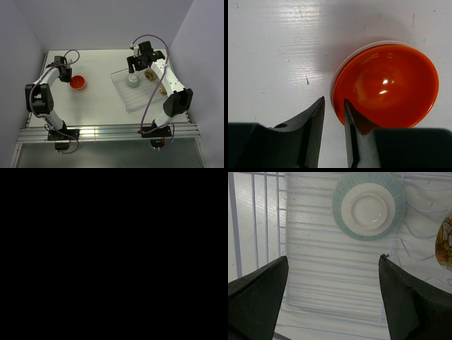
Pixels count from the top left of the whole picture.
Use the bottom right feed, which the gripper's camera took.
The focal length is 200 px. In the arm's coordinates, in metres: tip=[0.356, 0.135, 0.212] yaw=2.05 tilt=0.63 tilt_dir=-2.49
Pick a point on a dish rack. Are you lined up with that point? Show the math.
Dish rack: pixel (254, 191)
Spot straight below the gripper: (348, 226)
Gap right in the picture: about -0.169 m
Gap up in the picture: about 0.043 m
Picture right, in the arm's axes = (cos(yaw), sin(yaw)) = (cos(2.05), sin(2.05)) = (-0.461, 0.887)
Picture up, in the arm's axes = (-sin(yaw), cos(yaw)) = (-0.887, -0.461)
Move = gap right * picture right + gap up * picture up = -0.169 * (-0.461, 0.887) + 0.043 * (-0.887, -0.461) = (0.040, -0.170) m
Target = tip + move = (0.356, 0.135) + (0.040, -0.170) = (0.396, -0.035) m
Length of the move = sqrt(0.040^2 + (-0.170)^2) = 0.175 m
Lined up (within 0.02 m)? 0.175 >= 0.02, so no
